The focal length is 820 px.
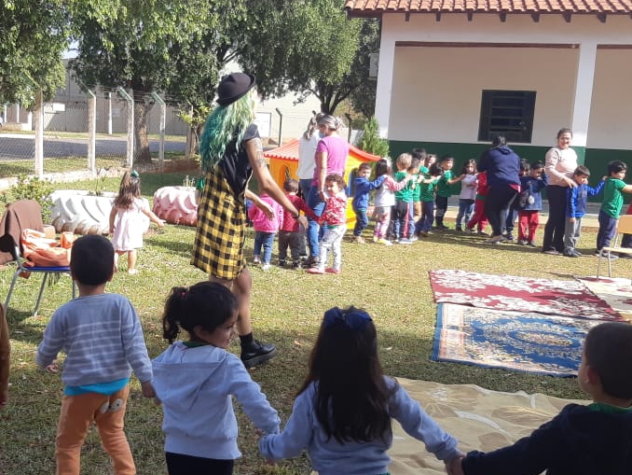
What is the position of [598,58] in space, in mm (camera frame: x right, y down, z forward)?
(6358, -4040, 19573)

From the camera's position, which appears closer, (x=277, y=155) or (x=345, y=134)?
(x=277, y=155)

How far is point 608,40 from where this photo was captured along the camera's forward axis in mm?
17130

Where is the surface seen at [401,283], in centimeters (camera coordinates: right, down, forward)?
(96, 53, 956)

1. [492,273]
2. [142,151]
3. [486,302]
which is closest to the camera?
[486,302]

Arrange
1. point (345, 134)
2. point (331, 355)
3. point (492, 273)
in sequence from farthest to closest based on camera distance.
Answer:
1. point (345, 134)
2. point (492, 273)
3. point (331, 355)

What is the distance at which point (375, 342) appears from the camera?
2590 millimetres

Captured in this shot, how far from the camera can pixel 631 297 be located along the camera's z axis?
31.6ft

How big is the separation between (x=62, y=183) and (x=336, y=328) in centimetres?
1606

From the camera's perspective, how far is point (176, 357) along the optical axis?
283 cm

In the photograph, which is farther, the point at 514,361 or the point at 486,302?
the point at 486,302

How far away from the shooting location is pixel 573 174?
12.6m

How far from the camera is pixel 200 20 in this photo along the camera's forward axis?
20639 mm

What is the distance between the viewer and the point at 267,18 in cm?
2573

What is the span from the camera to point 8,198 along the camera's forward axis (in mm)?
11929

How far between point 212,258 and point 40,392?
54.7 inches

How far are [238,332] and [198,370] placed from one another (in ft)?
9.73

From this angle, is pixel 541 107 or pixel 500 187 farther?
pixel 541 107

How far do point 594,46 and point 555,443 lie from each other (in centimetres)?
1594

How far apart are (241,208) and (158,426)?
161 centimetres

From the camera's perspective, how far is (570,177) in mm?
12553

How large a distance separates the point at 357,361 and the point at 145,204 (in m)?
6.10

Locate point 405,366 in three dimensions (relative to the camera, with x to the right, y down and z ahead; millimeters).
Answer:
(646, 946, 6115)
